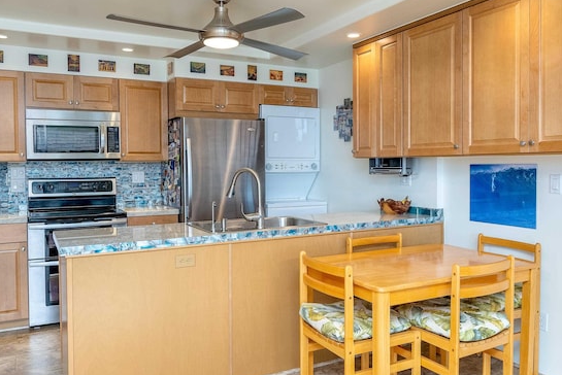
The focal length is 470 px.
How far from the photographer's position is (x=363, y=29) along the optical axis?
132 inches

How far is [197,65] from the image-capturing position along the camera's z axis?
429 cm

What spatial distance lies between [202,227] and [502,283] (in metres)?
1.68

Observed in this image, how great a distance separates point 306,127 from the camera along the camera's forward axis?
4784mm

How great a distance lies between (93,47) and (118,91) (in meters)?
0.45

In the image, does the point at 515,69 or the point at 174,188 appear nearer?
the point at 515,69

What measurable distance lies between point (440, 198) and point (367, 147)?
0.66m

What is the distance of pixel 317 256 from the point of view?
296cm

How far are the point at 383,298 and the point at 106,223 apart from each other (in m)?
2.71

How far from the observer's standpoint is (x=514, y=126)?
2.53 m

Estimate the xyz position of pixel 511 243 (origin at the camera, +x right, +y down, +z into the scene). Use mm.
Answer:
(1417, 344, 2875)

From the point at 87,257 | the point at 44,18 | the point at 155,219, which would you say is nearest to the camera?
the point at 87,257

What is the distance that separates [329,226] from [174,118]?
202 centimetres

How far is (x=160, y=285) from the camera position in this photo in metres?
2.50

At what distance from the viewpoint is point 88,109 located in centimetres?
413

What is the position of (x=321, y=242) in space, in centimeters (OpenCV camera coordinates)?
(25, 35, 297)

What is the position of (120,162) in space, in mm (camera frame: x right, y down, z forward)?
(-1538, -242, 4510)

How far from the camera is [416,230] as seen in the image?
3.34 metres

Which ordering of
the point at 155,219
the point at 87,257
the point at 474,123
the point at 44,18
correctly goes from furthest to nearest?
the point at 155,219, the point at 44,18, the point at 474,123, the point at 87,257

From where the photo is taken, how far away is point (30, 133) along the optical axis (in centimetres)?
393

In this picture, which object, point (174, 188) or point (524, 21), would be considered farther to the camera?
point (174, 188)

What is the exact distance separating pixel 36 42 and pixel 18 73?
1.07ft

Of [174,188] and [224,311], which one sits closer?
[224,311]
